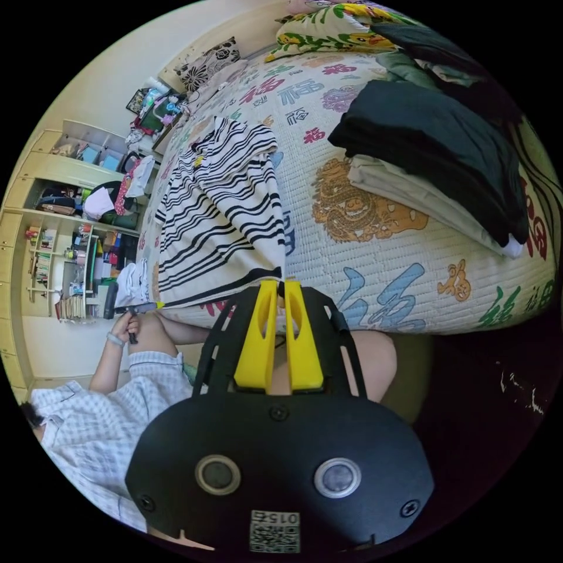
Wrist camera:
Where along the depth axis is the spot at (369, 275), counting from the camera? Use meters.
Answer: Approx. 0.239 m.
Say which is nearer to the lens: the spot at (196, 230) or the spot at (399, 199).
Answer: The spot at (399, 199).
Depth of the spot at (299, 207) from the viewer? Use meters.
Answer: Approx. 0.303 m.
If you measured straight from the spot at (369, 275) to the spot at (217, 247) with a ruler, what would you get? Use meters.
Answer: Approx. 0.345 m.
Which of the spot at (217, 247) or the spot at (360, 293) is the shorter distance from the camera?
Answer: The spot at (360, 293).
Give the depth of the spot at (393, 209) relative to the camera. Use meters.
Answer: Approx. 0.225 m.
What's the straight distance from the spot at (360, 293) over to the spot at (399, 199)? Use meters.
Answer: Approx. 0.176 m.
